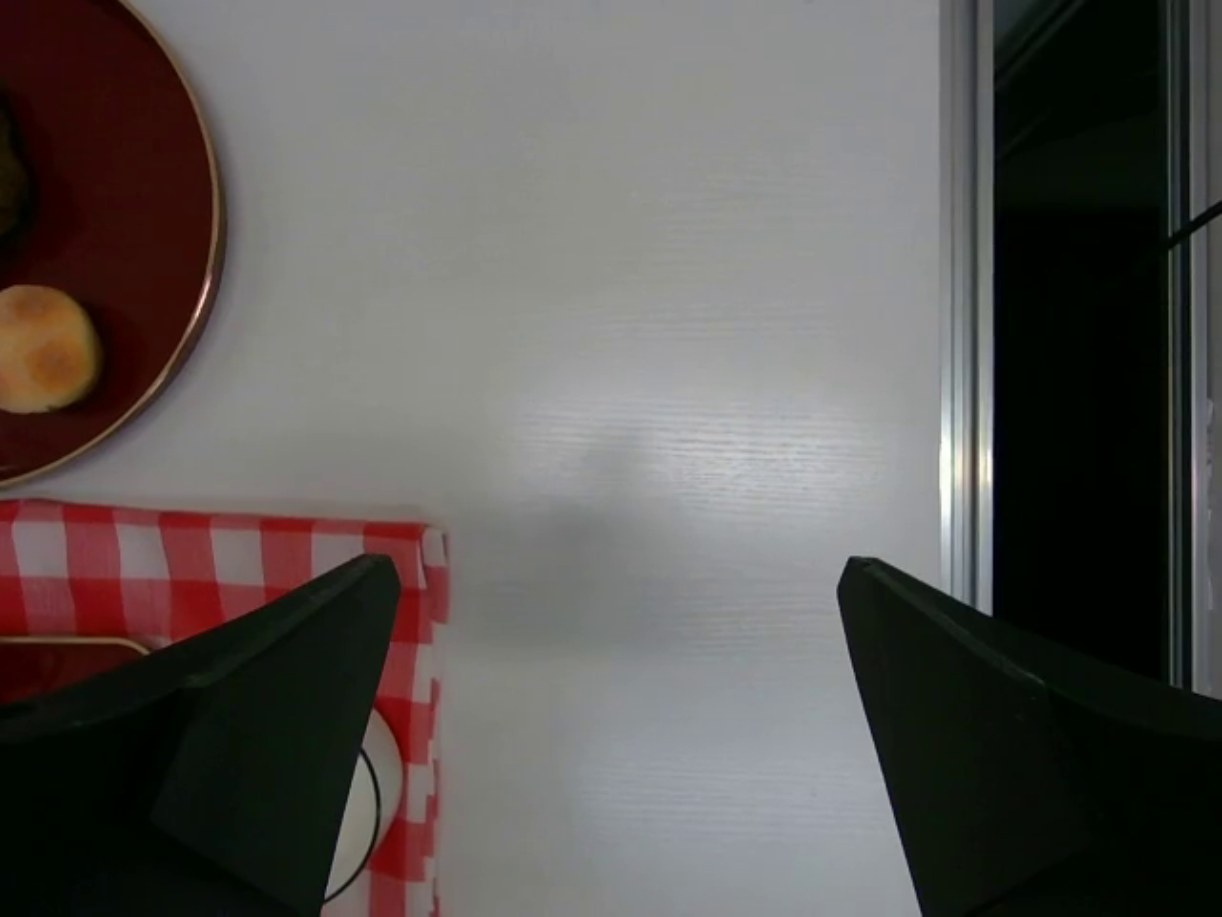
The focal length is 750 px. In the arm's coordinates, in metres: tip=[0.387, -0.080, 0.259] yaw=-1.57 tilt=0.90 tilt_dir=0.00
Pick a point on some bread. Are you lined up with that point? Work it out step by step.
Bread: pixel (48, 339)
Where the gripper would land, going straight down: (616, 527)
Error right in the image ≈ -0.293 m
Error up in the image ≈ 0.101 m
Image right, in the arm's axes = (cos(yaw), sin(yaw)) = (cos(-1.57), sin(-1.57)) = (0.001, -1.000)
Image up, in the arm's axes = (-sin(yaw), cos(yaw)) = (1.000, 0.001)
Move = error right × image right + error up × image up = -0.293 × (0.001, -1.000) + 0.101 × (1.000, 0.001) = (0.101, 0.293) m
Goal = tip + move = (0.387, -0.080) + (0.101, 0.293) = (0.488, 0.213) m
Length of the move = √(0.101² + 0.293²) = 0.310 m
Lined up (within 0.02 m)? 0.310 ≥ 0.02, so no
